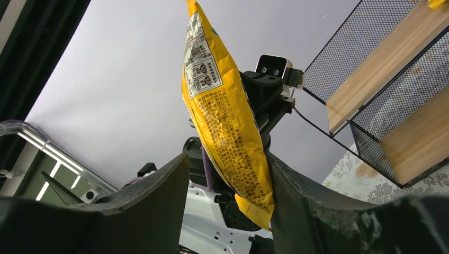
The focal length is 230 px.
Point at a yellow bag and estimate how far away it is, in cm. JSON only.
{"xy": [214, 95], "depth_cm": 12.8}
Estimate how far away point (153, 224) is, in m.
0.078
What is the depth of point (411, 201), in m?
0.033
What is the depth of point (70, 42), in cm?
75.0
